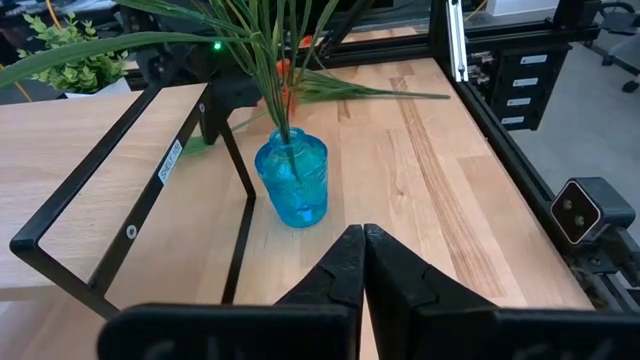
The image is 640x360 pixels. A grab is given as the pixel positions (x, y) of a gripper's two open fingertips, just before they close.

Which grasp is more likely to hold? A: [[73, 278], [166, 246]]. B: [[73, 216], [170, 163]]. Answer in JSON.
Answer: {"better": "B", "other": "finger_hits_object"}

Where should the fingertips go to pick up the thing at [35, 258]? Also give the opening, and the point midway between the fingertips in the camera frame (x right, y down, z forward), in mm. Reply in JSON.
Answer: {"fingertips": [[100, 185], [156, 181]], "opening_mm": 34, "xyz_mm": [-109, 0, 180]}

